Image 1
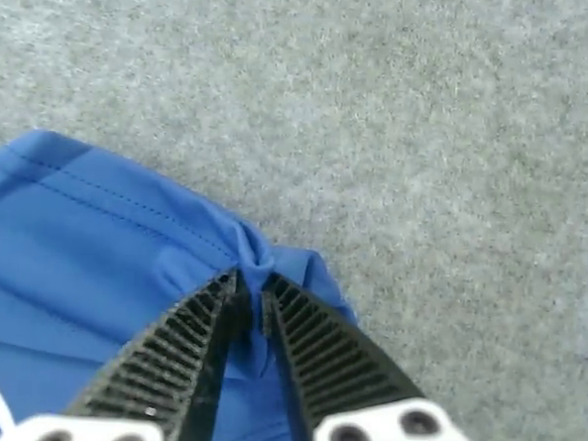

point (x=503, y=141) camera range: 18.2 cm
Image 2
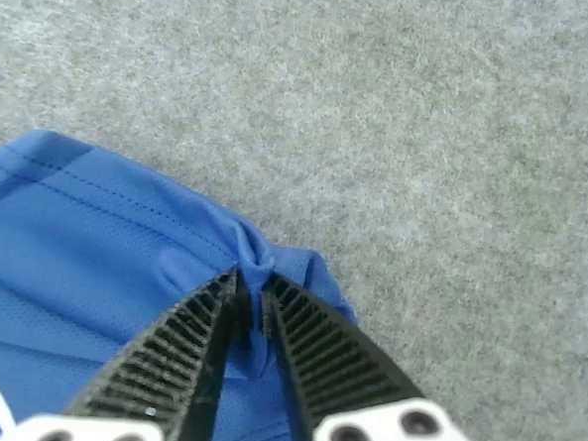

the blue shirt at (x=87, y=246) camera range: 14.4 cm
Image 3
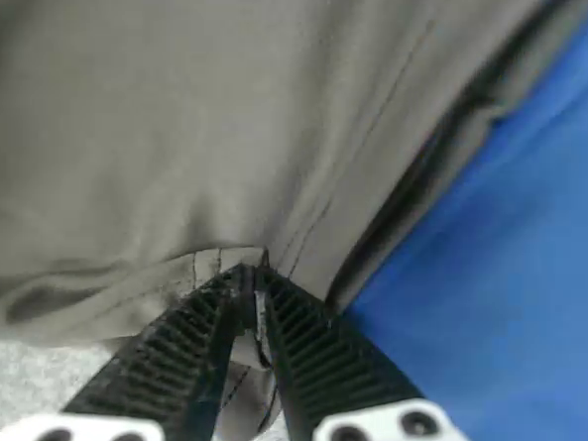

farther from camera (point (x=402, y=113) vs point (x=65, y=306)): point (x=65, y=306)
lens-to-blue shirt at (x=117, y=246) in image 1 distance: 14.5 cm
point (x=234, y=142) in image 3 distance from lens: 13.0 cm
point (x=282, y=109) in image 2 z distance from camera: 17.2 cm
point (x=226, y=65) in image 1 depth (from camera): 17.2 cm
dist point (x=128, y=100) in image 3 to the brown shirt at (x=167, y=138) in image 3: 1.5 cm
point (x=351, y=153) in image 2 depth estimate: 17.2 cm
